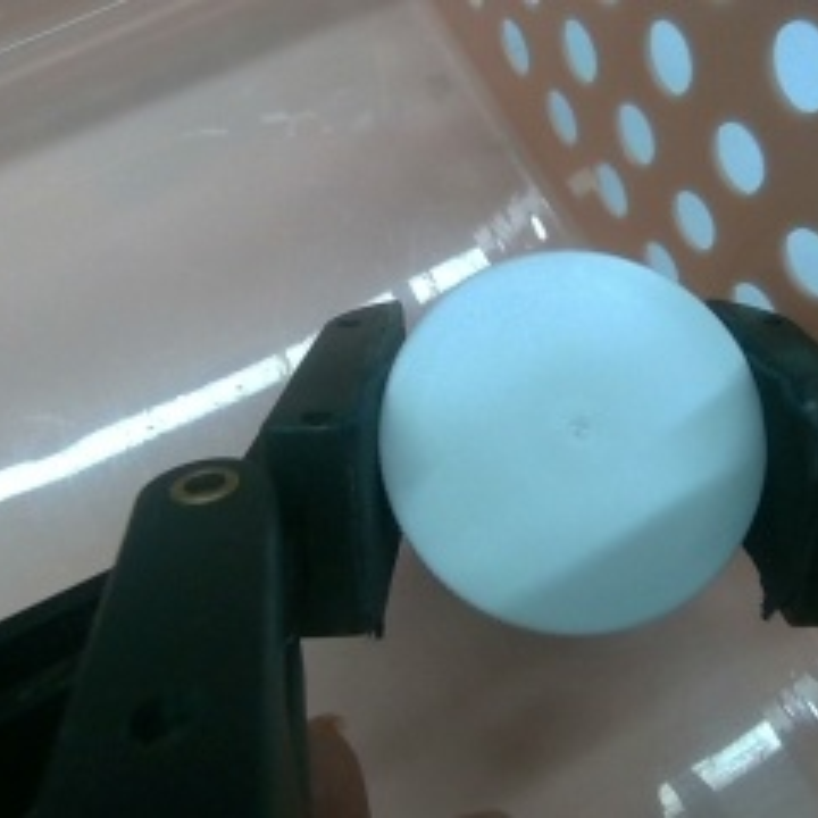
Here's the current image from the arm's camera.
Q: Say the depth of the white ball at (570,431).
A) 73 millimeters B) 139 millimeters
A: A
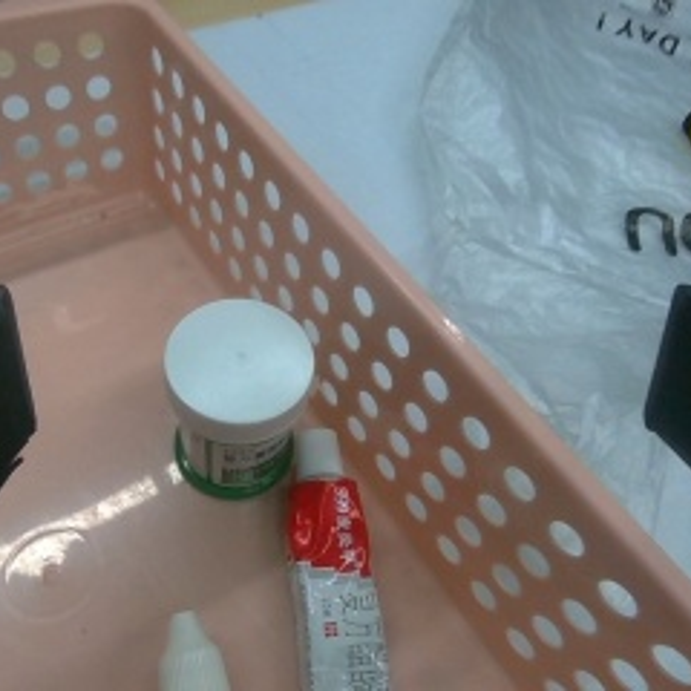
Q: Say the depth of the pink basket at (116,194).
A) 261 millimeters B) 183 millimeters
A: A
